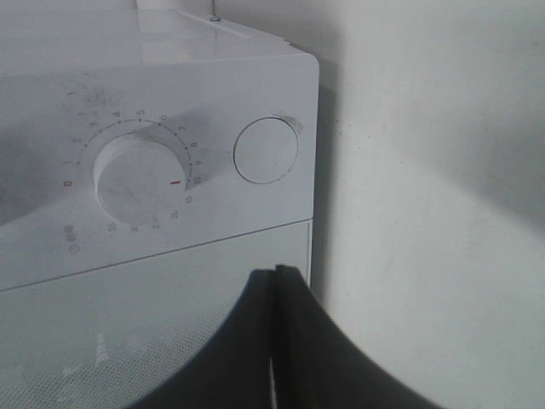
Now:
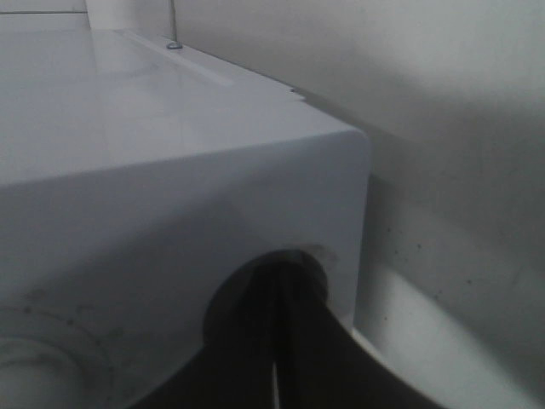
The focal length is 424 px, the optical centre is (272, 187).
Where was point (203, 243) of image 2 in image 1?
[234, 106]
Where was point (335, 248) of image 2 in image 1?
[301, 120]
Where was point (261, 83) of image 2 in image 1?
[267, 38]
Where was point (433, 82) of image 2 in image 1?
[353, 32]
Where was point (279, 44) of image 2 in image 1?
[282, 15]
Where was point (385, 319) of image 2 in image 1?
[336, 176]
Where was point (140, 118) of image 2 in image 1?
[202, 50]
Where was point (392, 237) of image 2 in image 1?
[339, 124]
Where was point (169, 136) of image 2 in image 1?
[218, 56]
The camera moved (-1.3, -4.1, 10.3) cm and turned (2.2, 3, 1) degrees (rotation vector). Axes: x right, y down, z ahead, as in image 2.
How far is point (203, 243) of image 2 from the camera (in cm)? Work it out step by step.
In image 1: (234, 106)
Lens distortion: small
Without the rotation = (234, 106) rotated by (-2.2, -3, -1) degrees = (211, 123)
Shift in y = 123 − 243 = -120 px
Pixels from centre = 123 − 187 = -64 px
Depth = (focal length × move down − pixels from centre × move ahead) / shift = (424 × (-4.1) − (-64) × 10.3) / (-120) = (-1738.4 − (-659.2)) / (-120) = -1079.2 / (-120) = 9.0 cm
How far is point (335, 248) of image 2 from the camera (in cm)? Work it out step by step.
In image 1: (301, 120)
Lens distortion: small
Without the rotation = (301, 120) rotated by (-2.2, -3, -1) degrees = (278, 136)
Shift in y = 136 − 248 = -112 px
Pixels from centre = 136 − 187 = -51 px
Depth = (focal length × move down − pixels from centre × move ahead) / shift = (424 × (-4.1) − (-51) × 10.3) / (-112) = (-1738.4 − (-525.3)) / (-112) = -1213.1 / (-112) = 10.8 cm
